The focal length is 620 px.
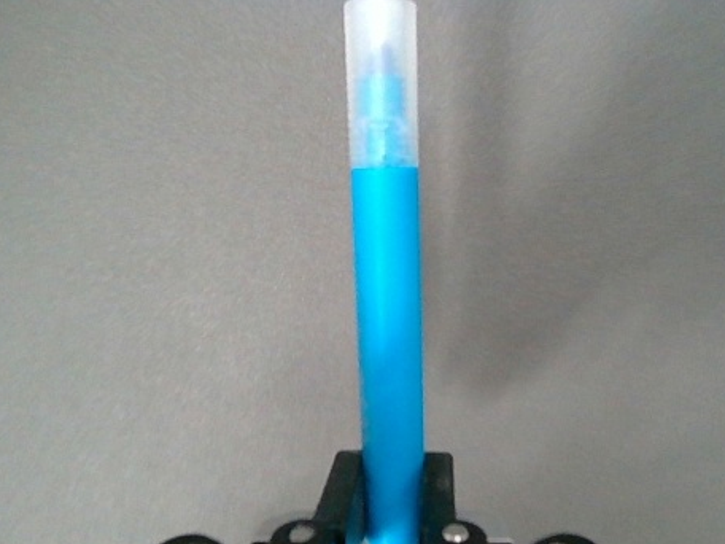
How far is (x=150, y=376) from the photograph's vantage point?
0.711 feet

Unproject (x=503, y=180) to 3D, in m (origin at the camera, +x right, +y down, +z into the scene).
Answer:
(0.045, -0.029, 0.192)

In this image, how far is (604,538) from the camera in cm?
21.1

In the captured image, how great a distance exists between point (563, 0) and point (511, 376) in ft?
0.392

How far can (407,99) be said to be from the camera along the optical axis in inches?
5.12

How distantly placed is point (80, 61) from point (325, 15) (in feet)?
0.255

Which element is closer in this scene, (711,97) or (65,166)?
(711,97)

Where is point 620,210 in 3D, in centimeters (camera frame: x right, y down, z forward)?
(8.3, -2.0, 19.0)

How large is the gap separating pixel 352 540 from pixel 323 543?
0.023 m

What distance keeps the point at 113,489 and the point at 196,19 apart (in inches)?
6.39

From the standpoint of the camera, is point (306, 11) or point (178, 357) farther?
point (178, 357)

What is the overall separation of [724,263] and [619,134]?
0.055 metres

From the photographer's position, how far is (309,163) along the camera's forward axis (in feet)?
0.649

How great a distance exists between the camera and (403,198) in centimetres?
13.2

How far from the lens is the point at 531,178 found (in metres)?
0.191

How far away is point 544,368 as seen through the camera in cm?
20.2

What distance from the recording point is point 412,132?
132mm

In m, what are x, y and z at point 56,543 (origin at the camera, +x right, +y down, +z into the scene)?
(-0.111, 0.099, 0.233)

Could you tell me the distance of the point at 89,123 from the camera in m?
0.203
